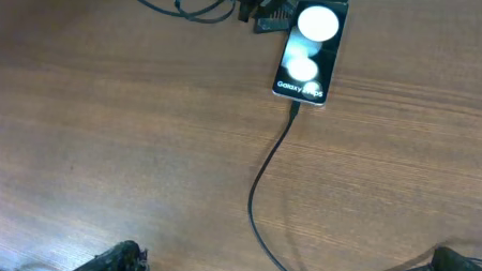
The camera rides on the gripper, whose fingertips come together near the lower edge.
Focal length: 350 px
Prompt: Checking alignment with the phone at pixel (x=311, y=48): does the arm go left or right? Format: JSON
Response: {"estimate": "right"}

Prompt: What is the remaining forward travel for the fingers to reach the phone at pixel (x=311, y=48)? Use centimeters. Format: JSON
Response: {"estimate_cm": 41.4}

